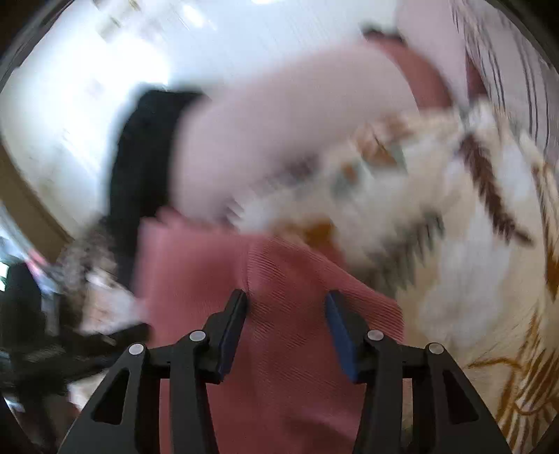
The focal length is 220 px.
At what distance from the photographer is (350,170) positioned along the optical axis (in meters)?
0.295

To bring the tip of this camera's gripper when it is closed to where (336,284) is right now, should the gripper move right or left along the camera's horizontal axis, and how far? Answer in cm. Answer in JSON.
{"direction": "right", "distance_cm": 3.1}

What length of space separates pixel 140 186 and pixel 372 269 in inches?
18.11

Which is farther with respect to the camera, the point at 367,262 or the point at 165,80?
the point at 165,80

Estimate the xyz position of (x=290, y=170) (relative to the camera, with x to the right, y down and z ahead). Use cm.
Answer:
(1.4, -11.6, 35.1)

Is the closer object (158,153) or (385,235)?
(385,235)

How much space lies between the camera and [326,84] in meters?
0.288

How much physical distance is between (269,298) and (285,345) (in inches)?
1.17

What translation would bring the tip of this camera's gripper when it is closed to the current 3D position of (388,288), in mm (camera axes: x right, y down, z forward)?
(99, 11, 52)

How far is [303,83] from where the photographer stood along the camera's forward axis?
29.6cm

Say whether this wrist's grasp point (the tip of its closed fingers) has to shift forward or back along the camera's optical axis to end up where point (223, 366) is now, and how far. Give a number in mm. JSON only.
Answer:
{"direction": "back", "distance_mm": 62}

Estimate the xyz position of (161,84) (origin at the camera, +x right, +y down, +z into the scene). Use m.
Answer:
(-0.327, -0.418, 0.400)

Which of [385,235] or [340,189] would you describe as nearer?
[385,235]

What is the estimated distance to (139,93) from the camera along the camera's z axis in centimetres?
38.8

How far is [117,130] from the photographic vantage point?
0.411m

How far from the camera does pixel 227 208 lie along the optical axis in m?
0.396

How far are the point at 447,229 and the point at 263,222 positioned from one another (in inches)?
10.12

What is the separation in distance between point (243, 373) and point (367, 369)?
84 millimetres

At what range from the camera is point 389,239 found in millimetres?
213

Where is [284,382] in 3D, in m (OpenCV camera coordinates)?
(0.001, 0.085, 0.106)

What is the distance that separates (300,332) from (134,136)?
0.558 m

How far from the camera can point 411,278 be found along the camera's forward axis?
0.571 feet

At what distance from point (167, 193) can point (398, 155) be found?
43.2 centimetres

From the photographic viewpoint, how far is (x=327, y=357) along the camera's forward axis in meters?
0.108

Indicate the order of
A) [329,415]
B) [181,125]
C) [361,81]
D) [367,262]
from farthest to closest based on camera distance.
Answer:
1. [181,125]
2. [361,81]
3. [367,262]
4. [329,415]

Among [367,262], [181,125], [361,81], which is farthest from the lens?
[181,125]

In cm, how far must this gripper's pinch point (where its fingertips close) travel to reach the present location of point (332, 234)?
14.8
